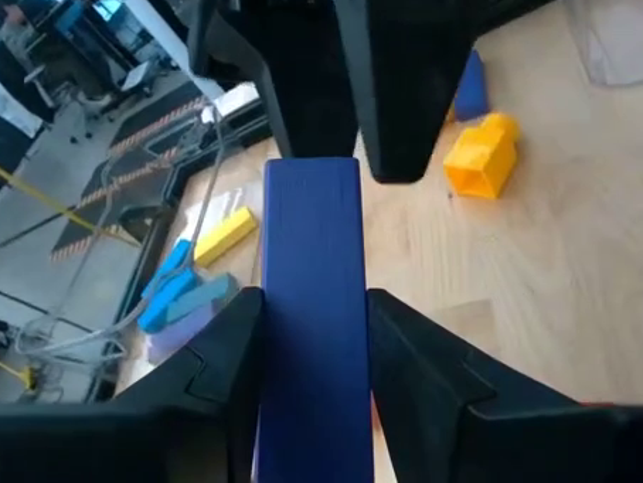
Given the gripper's current pointing direction, how far ahead of the fingertips is the yellow block @ column 240, row 223 (centimeters)? ~33.0 centimetres
how far sideways is the yellow block @ column 240, row 223 from the tool tip
(in centimeters) 4.8 centimetres to the left
In the hand cam, gripper up or down to aim squarely at the long blue block @ column 316, row 448? Down
What's the horizontal offset of the long blue block @ column 316, row 448 from the tool tip in this view (centimeters)? 0.2 centimetres to the left
What is the distance between the camera and the long blue block @ column 316, row 448 (centimeters)? ~9.0 centimetres
